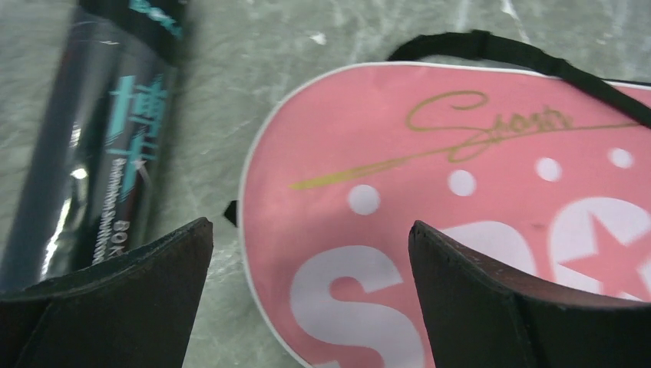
The side-to-side move that centers the gripper on the strap at (x=475, y=45) is thirteen centimetres right.
The side of the gripper that the black tube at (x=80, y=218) is on is the left.
The image puts the strap at (x=475, y=45) at a depth of twenty-seven centimetres.
Depth-wise, along the approach, the black tube lies in front of the fingers by two centimetres.
